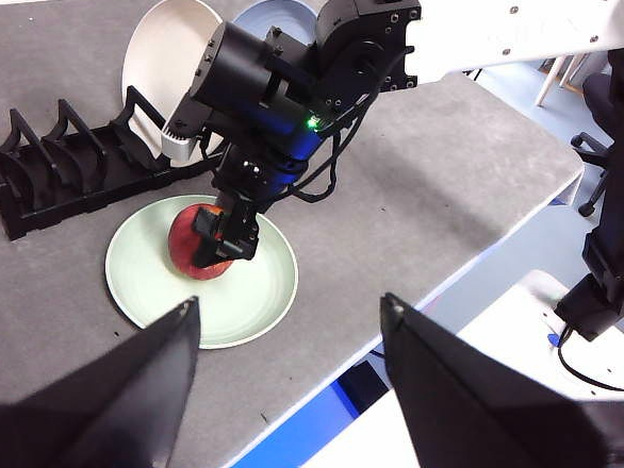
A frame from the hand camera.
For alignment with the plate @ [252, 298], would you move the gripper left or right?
left

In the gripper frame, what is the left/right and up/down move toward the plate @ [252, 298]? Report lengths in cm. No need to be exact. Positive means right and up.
-4, -19

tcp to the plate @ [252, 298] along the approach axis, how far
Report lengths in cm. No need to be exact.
34

